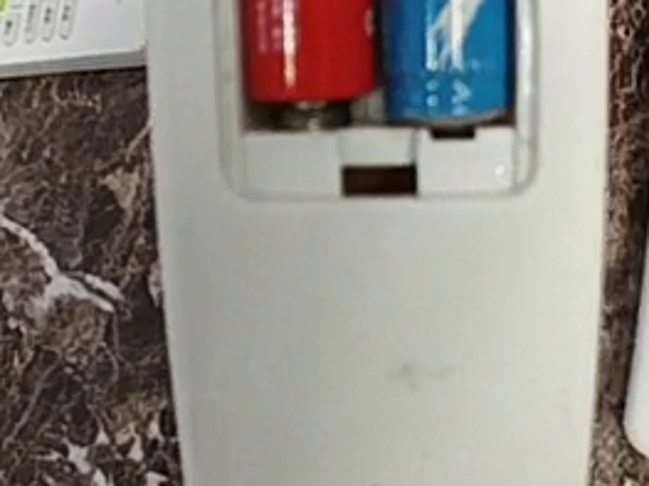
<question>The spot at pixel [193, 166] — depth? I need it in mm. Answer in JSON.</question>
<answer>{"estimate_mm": 63}</answer>
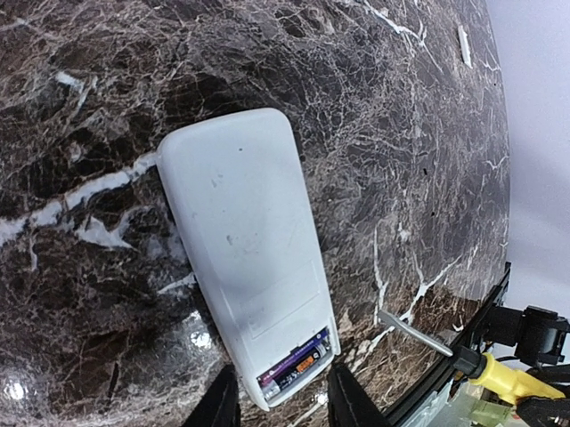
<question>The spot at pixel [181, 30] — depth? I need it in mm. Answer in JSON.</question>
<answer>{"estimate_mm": 102}</answer>
